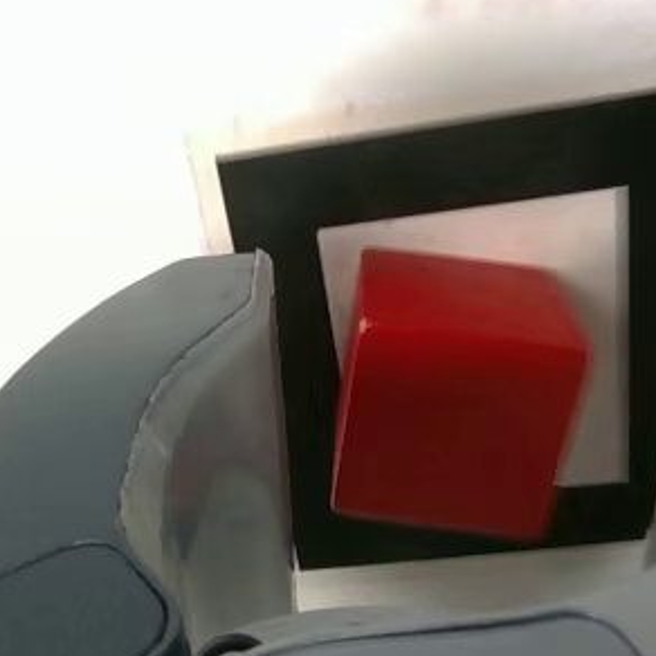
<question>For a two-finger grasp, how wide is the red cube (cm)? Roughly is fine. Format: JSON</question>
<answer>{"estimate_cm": 4}</answer>
